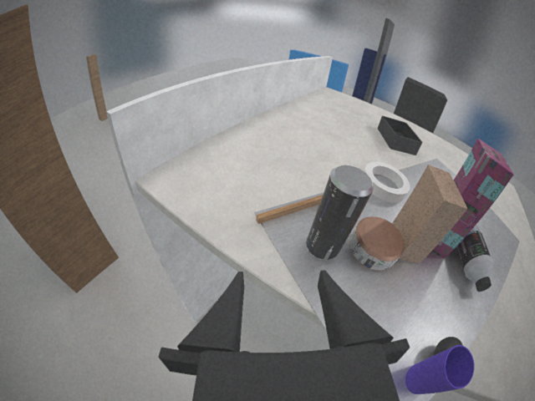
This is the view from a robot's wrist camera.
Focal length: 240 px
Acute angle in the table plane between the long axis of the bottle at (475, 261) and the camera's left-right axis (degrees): 76
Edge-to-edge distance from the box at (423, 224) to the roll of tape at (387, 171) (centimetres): 5.5
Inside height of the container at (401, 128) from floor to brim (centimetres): 4.3
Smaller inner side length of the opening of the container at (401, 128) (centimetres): 9.2
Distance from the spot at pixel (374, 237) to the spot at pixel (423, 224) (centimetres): 7.6
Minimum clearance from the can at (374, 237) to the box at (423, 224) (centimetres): 0.4
